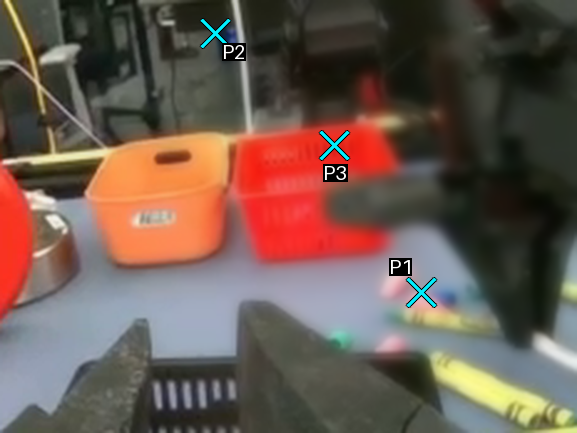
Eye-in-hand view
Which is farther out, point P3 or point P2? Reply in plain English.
That would be point P2.

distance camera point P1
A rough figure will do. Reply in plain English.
21 in, roughly.

